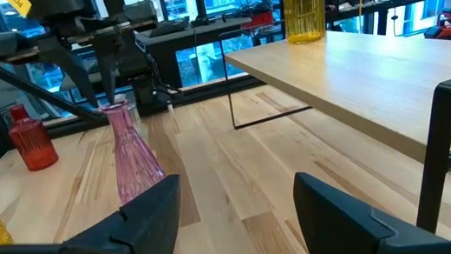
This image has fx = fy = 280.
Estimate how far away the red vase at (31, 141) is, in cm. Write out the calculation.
Physical span ≈ 12.8 cm
Edge pixels: (14, 106), (44, 167)
Span in pixels = √((44 - 14)² + (167 - 106)²) = 68 px
Depth = focal length · physical span / span in pixels = 280 · 12.8 / 68 = 52.7 cm
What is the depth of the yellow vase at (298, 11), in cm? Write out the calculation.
Physical span ≈ 6.0 cm
Edge pixels: (284, 11), (324, 11)
Span in pixels = 324 - 284 = 40 px
Depth = focal length · physical span / span in pixels = 280 · 6.0 / 40 = 42.0 cm
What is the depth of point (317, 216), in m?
0.084
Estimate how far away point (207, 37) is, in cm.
112.8
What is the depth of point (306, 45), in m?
0.420
